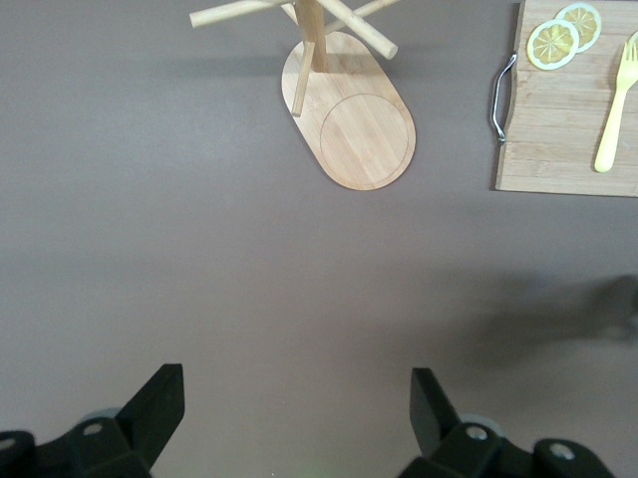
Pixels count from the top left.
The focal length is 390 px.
The additional distance from the camera to the spot at pixel (454, 351), beyond the spot at pixel (469, 421), is 47 centimetres.
The real-world distance between the spot at pixel (454, 351) and the spot at pixel (211, 97) is approximately 51 centimetres.
The distance between the lens and the spot at pixel (260, 440) is 63 centimetres.
The vector from the spot at pixel (123, 380) to the spot at pixel (469, 421) has a length of 64 centimetres.
From where the picture was taken, the spot at pixel (211, 97) is about 53 centimetres away.
